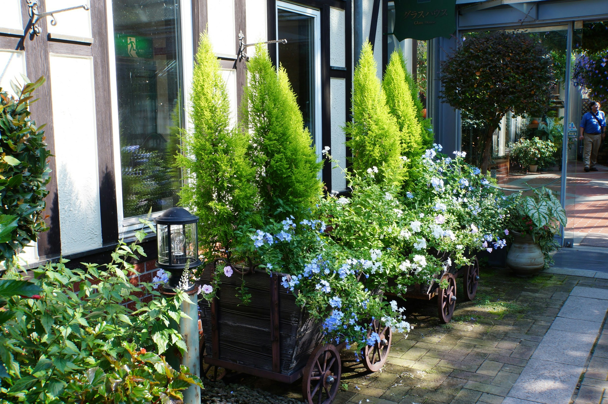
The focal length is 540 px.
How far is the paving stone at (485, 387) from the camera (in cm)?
368.6
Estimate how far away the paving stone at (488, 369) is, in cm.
400.0
